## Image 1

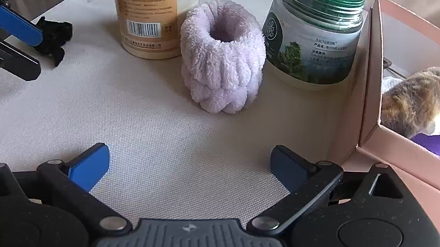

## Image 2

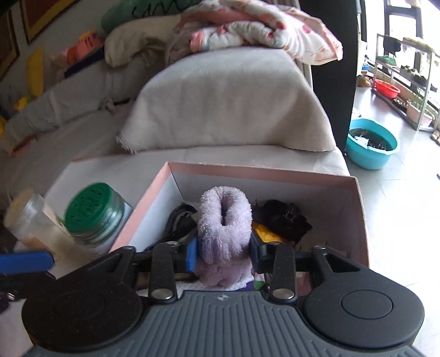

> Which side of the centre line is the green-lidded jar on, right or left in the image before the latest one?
right
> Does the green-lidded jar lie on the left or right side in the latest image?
left
